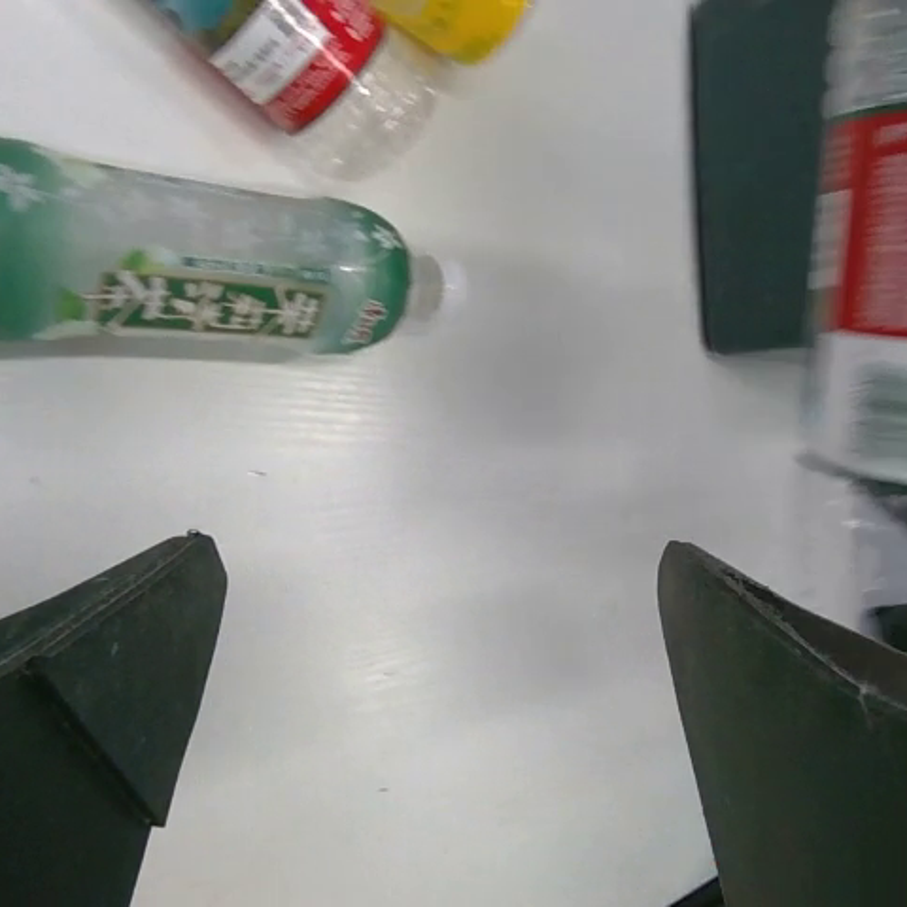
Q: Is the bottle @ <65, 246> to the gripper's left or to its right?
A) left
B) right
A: A
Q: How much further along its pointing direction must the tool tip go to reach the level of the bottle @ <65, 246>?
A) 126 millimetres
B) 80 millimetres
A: A
